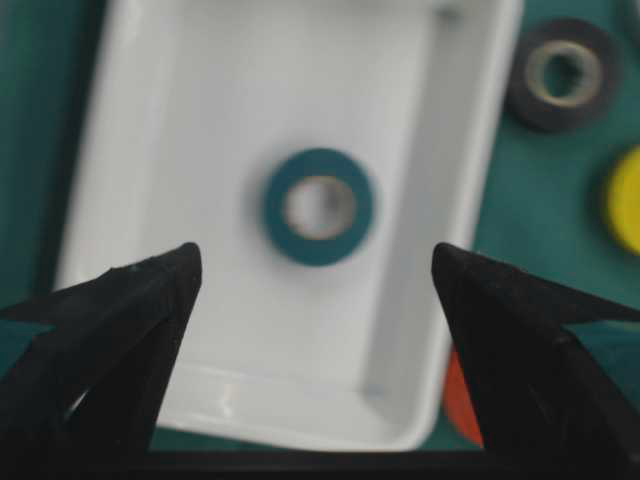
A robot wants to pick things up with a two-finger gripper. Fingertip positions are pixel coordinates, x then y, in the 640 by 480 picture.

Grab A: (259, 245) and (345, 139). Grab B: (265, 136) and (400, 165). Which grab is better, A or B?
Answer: A

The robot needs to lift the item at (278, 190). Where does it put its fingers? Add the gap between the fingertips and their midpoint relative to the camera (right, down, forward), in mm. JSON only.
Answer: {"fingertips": [[267, 256], [373, 158]], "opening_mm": 90, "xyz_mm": [2, -17, 397]}

